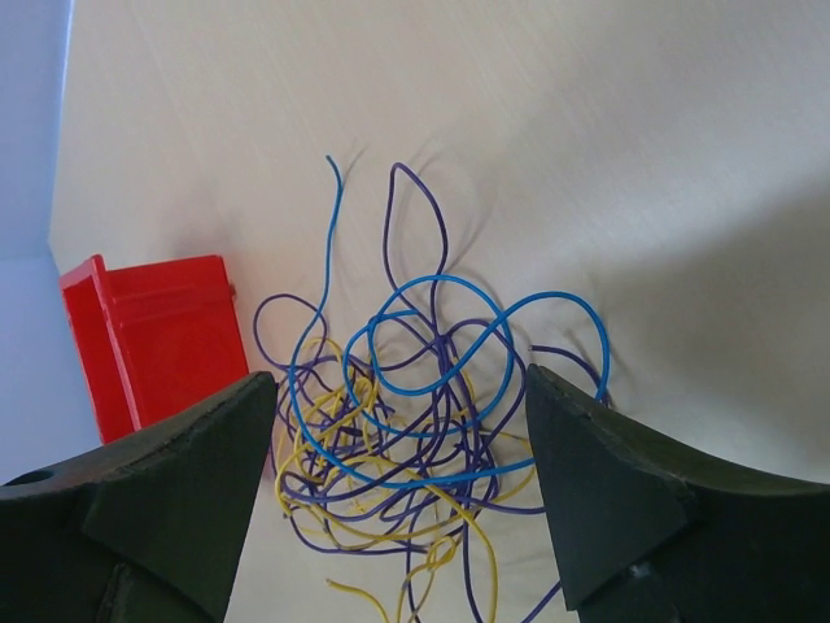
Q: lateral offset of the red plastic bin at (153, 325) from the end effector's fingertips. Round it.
left 15 cm
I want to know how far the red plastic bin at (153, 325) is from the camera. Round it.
31 cm
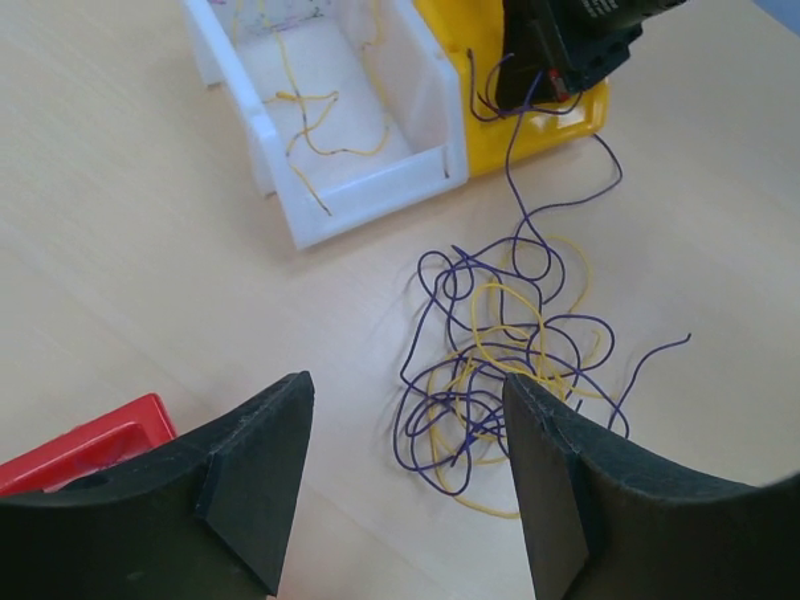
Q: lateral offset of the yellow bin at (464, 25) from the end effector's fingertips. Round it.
right 3 cm
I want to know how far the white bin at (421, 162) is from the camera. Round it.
32 cm
